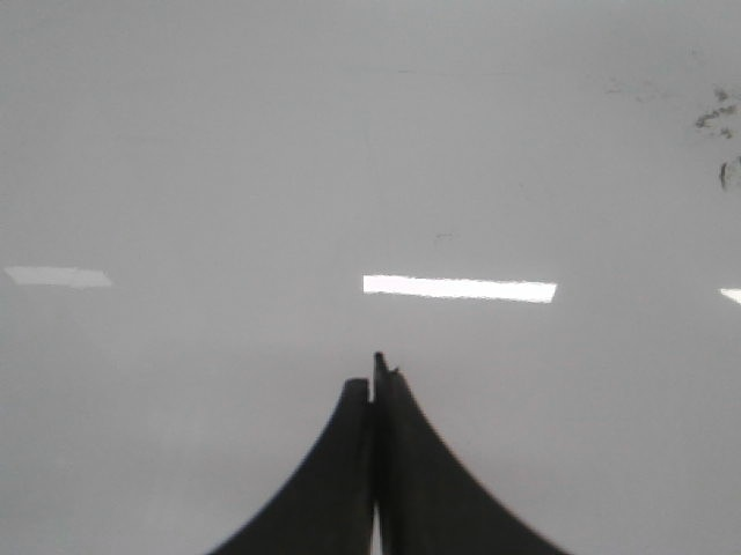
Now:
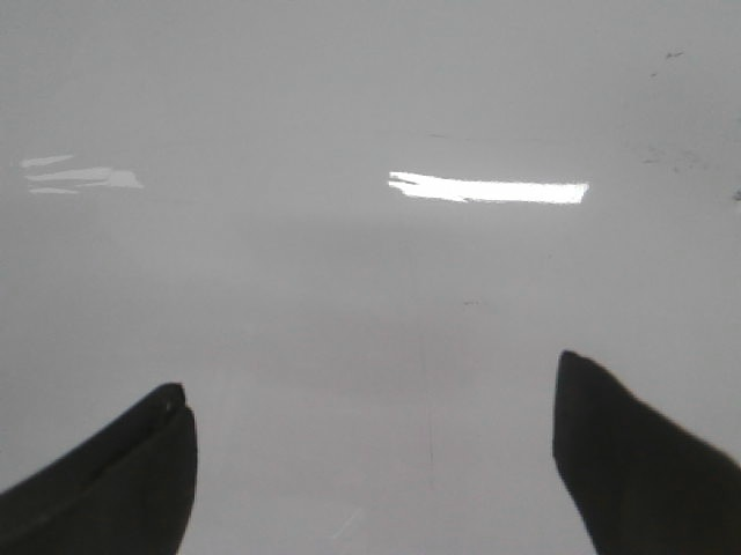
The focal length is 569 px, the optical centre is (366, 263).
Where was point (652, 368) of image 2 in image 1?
[634, 295]
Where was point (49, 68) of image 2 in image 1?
[21, 18]
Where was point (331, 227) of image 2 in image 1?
[299, 162]
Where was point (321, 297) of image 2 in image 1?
[286, 234]
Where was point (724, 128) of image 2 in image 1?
[680, 60]
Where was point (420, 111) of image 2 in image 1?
[388, 50]
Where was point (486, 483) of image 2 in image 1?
[466, 431]
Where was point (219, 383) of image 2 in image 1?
[172, 330]
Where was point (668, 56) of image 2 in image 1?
out of view
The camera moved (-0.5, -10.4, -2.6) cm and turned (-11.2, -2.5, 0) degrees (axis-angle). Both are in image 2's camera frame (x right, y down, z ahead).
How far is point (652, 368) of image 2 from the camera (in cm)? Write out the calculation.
In image 1: (634, 295)
Lens distortion: small
With the camera's turn undone = (634, 295) rotated by (11.2, 2.5, 0) degrees = (667, 183)
Shift in y = 183 − 368 = -185 px
Pixels from centre = 183 − 263 = -80 px
Depth = (focal length × move down − pixels from centre × move ahead) / shift = (569 × (-10.4) − (-80) × (-2.6)) / (-185) = (-5917.6 − 208) / (-185) = -6125.6 / (-185) = 33.1 cm
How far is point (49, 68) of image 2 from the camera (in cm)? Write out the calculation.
In image 1: (21, 18)
Lens distortion: small
With the camera's turn undone = (21, 18) rotated by (11.2, 2.5, 0) degrees = (18, -119)
Shift in y = -119 − 68 = -187 px
Pixels from centre = -119 − 263 = -382 px
Depth = (focal length × move down − pixels from centre × move ahead) / shift = (569 × (-10.4) − (-382) × (-2.6)) / (-187) = (-5917.6 − 993.2) / (-187) = -6910.8 / (-187) = 37.0 cm
